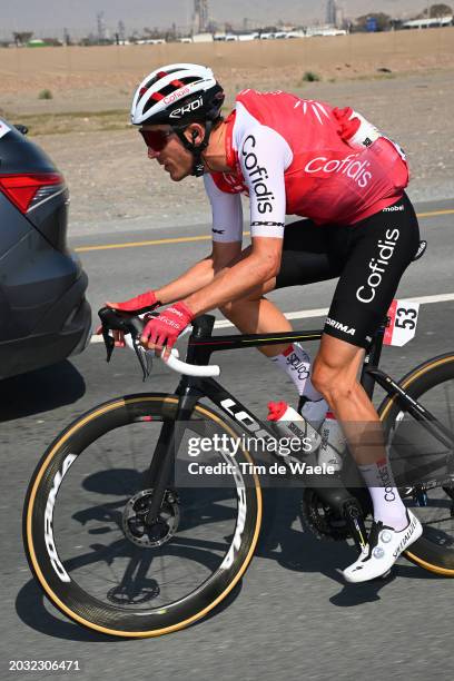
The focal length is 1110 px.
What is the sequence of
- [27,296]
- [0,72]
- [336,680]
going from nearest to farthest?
[336,680], [27,296], [0,72]

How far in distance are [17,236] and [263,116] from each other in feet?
7.51

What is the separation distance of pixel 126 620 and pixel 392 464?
110cm

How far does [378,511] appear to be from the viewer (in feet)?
12.8

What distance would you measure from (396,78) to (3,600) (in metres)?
44.6

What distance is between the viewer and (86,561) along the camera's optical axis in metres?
3.84

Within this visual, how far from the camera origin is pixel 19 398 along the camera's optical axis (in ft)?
20.8

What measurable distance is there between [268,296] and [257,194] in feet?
16.7

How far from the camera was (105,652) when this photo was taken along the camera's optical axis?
3688 mm

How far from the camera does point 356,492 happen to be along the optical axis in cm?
394

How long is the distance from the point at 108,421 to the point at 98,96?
5192cm

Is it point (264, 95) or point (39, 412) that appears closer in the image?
point (264, 95)

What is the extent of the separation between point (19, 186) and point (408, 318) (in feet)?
8.22

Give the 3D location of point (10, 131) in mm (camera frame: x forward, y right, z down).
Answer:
(5883, -1144, -1103)

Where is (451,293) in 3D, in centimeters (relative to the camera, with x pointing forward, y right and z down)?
(851, 171, -36)

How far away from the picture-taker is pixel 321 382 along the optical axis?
3.83m

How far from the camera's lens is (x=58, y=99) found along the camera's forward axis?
176 feet

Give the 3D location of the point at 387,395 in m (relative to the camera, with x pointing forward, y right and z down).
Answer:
(4.06, 0.59, 0.20)

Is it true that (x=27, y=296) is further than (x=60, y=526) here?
Yes

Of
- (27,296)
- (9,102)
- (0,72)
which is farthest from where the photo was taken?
(0,72)

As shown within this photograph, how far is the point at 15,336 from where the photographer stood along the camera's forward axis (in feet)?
18.4

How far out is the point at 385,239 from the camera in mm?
3836

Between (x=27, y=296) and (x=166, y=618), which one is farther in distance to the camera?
(x=27, y=296)
